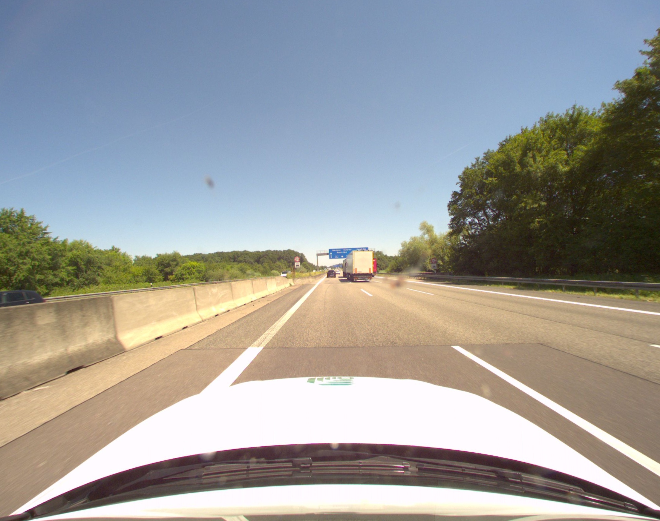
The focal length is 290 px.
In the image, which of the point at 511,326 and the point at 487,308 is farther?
the point at 487,308

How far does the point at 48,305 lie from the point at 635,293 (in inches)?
876

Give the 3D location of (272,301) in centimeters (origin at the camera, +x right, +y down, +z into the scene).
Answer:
(-300, 213, 1517)

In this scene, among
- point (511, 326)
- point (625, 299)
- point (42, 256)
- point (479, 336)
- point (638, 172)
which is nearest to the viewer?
point (479, 336)

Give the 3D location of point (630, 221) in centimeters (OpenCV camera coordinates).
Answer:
(1792, -230, 1753)

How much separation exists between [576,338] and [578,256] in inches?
759

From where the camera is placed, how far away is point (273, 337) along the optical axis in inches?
267

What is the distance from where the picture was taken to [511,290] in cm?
1866

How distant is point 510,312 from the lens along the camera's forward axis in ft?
32.0

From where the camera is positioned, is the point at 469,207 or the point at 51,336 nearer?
the point at 51,336

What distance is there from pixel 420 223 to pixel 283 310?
65.0 m

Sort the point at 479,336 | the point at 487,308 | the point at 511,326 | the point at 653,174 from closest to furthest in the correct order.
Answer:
the point at 479,336 < the point at 511,326 < the point at 487,308 < the point at 653,174

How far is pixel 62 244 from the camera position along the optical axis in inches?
1794

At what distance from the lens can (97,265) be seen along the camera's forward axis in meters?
49.5

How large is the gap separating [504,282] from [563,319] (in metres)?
19.1

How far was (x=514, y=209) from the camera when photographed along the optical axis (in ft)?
86.8

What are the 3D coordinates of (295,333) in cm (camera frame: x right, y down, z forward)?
(-85, 178, 705)

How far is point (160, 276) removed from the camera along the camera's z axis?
164ft

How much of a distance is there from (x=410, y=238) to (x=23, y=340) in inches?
2646

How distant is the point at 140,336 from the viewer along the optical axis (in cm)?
640

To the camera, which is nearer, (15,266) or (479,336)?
(479,336)

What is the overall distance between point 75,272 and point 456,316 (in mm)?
59743

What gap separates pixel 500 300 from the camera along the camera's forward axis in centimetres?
1347
